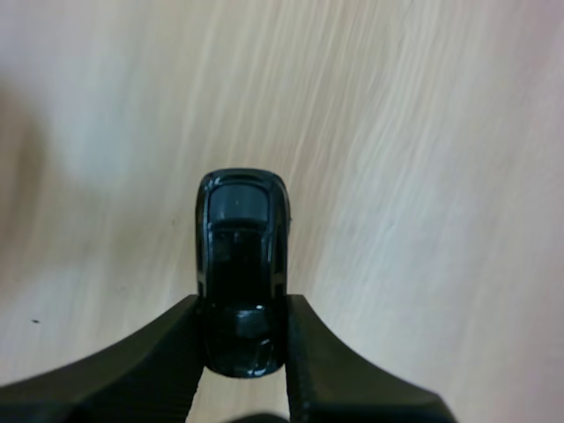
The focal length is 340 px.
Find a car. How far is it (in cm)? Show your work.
Position in the image: (243, 203)
Endpoints: (243, 169), (243, 377)
Size in the image = 377 - 169 = 208 px
Physical size ≈ 6.8 cm
Distance from the camera = focal length · physical size / size in the image = 340 · 6.8 / 208 = 11.1 cm
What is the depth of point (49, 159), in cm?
15.6
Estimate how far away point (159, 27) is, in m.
0.155
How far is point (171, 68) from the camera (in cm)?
15.6
